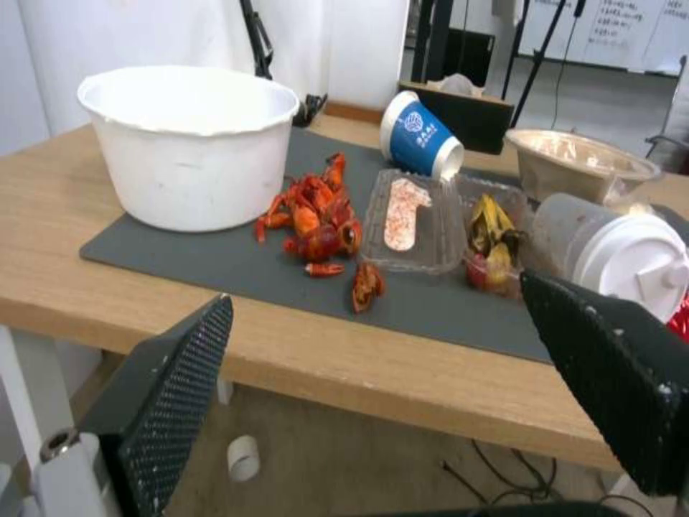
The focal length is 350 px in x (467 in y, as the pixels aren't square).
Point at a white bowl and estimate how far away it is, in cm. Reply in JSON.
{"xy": [194, 138], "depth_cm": 28.4}
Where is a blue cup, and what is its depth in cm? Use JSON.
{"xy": [417, 141], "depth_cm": 49.1}
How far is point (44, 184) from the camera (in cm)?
36.5
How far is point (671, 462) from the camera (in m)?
0.068
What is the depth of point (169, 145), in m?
0.283
